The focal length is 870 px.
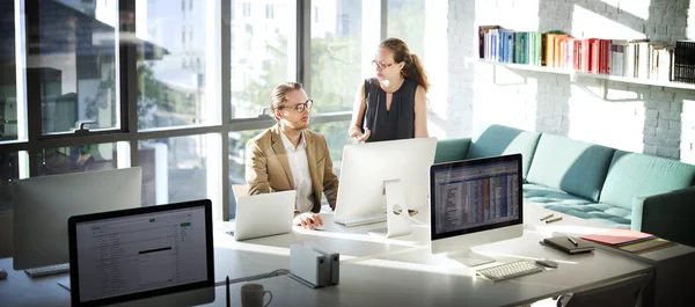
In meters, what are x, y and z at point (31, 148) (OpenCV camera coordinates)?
(-2.12, -0.03, 5.82)

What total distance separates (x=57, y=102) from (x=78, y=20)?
58cm

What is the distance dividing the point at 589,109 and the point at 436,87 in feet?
5.57

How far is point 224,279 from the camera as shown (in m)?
3.45

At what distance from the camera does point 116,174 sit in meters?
3.49

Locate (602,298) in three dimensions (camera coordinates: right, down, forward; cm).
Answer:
(92, 52, 312)

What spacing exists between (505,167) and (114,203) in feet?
5.42

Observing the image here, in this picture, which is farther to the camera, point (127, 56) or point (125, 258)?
point (127, 56)

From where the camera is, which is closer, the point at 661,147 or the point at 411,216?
the point at 411,216

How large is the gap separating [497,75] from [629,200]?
1.96m

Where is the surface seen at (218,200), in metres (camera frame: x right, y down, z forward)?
(-1.02, 0.37, 6.80)

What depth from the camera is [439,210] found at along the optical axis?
140 inches

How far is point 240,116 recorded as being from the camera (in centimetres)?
680

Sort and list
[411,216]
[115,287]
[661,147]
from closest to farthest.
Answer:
[115,287]
[411,216]
[661,147]

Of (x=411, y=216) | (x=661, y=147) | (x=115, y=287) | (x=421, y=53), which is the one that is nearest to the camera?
(x=115, y=287)

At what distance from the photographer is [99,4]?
601 centimetres

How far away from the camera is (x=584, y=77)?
6.42 metres

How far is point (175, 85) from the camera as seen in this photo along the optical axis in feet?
21.1

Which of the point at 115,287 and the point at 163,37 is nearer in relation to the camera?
the point at 115,287

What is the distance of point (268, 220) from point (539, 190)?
9.48ft

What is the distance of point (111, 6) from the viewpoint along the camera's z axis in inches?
238

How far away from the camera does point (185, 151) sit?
21.6 feet

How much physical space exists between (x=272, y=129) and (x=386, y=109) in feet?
4.44
